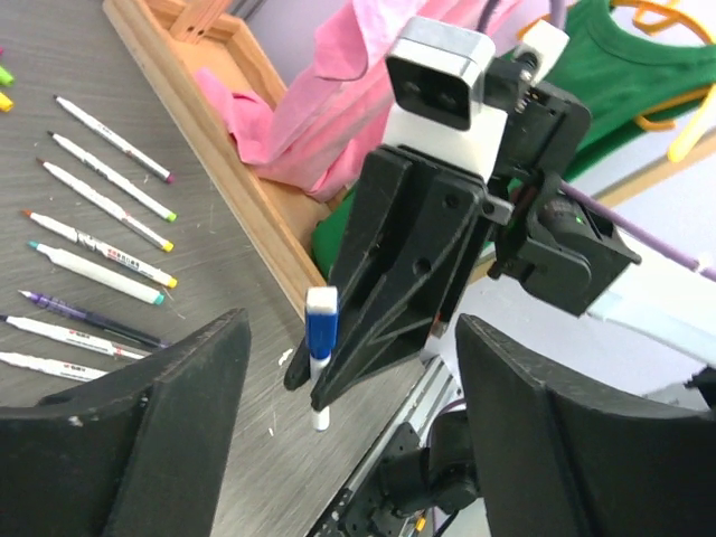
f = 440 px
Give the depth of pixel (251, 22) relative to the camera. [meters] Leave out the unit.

0.802

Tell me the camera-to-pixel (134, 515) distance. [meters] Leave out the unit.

0.072

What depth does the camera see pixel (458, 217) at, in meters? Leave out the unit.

0.199

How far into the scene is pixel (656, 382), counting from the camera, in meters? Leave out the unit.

0.686

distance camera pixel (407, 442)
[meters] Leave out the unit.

0.584

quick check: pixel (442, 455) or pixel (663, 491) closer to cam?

pixel (663, 491)

